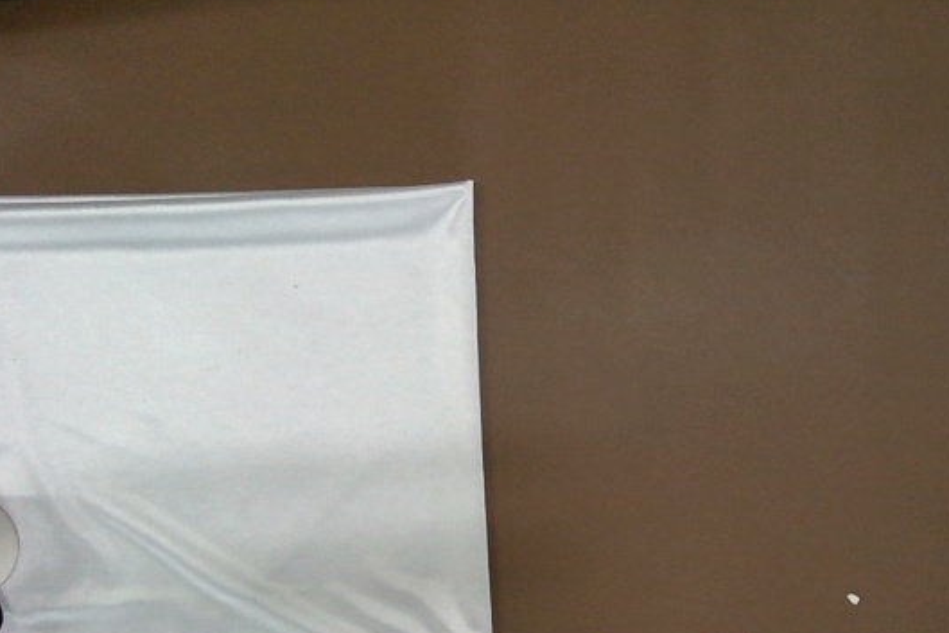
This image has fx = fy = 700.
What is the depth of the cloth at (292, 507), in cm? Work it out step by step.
Real size ≈ 40.7 cm
Edge pixels: (4, 507), (485, 507)
Size in pixels = 485 − 4 = 481 px
Distance = focal length × real size / size in pixels = 700 × 40.7 / 481 = 59.2 cm
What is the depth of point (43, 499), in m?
0.578
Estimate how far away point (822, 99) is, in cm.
54.9
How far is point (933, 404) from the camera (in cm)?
55.9
